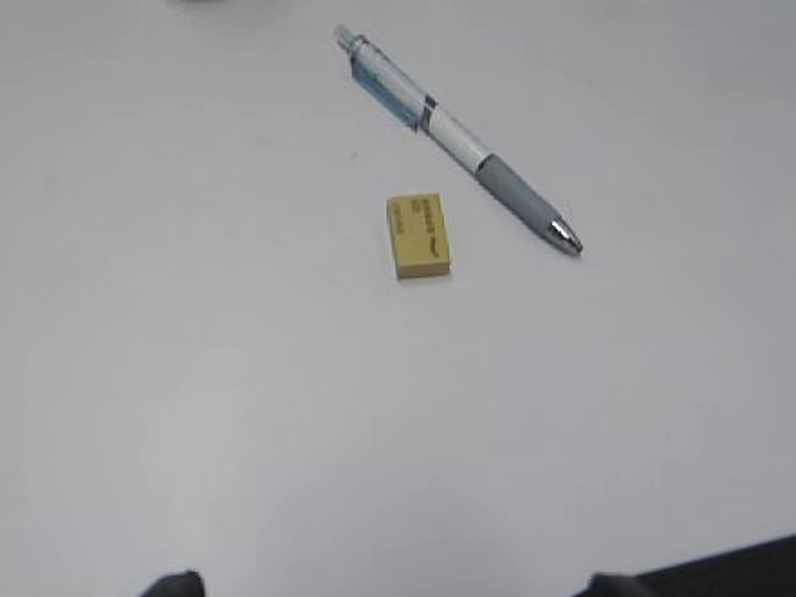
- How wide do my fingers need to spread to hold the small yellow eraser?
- 21 mm
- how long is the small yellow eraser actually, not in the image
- 34 mm
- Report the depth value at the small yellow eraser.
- 354 mm
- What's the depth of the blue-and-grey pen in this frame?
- 386 mm
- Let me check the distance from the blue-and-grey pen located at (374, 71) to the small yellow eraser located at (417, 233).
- 84 mm
